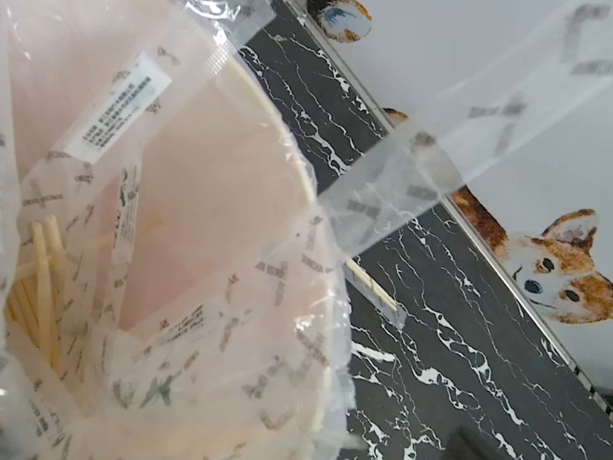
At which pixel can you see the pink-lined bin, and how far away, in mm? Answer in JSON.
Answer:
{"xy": [285, 132], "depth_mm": 146}

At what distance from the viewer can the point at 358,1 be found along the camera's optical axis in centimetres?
57.8

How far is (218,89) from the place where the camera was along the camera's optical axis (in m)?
0.140

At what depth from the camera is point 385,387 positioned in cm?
43.3

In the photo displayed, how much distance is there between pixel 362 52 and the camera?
0.613 m

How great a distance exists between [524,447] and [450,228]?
0.748 feet

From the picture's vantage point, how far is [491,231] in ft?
2.097

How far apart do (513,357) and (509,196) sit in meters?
0.188

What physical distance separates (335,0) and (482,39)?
199mm

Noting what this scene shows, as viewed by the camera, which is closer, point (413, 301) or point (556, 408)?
point (413, 301)

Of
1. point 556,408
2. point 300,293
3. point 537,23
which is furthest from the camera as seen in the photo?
point 556,408

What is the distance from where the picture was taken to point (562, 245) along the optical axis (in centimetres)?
59.2

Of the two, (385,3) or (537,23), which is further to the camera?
(385,3)

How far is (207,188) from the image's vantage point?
0.147 metres

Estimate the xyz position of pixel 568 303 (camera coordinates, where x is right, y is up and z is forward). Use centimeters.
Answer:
(33.3, -8.8, 62.7)

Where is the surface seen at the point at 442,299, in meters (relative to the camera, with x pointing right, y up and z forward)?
(0.145, -0.070, 0.511)

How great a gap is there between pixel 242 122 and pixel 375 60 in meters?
0.512

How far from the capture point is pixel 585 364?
2.162ft
